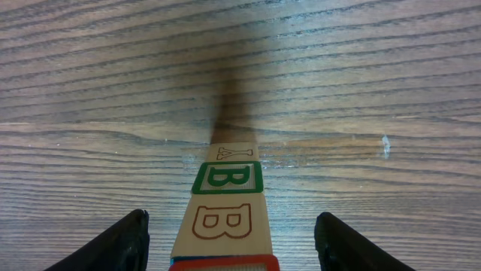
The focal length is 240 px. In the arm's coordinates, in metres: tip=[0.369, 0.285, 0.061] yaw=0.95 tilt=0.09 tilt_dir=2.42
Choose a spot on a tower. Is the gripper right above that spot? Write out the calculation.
Tower: at (226, 211)
Where the gripper would land: (237, 155)
Gap right in the picture ~ -0.004 m
Gap up in the picture ~ 0.012 m (measured parallel to the ground, though from here the point appears below the landing spot)
Picture right, in the arm's axes = (cos(yaw), sin(yaw)) = (cos(0.95), sin(0.95)) = (0.582, 0.813)
Picture up, in the arm's axes = (-sin(yaw), cos(yaw)) = (-0.813, 0.582)
Move = gap right * picture right + gap up * picture up = -0.004 * (0.582, 0.813) + 0.012 * (-0.813, 0.582) = (-0.012, 0.004) m
Target = tip + move = (0.369, 0.285) + (-0.012, 0.004) = (0.357, 0.289) m
Length of the move = sqrt((-0.012)**2 + 0.004**2) = 0.013 m
Lined up (within 0.02 m)? 0.013 < 0.02, so yes
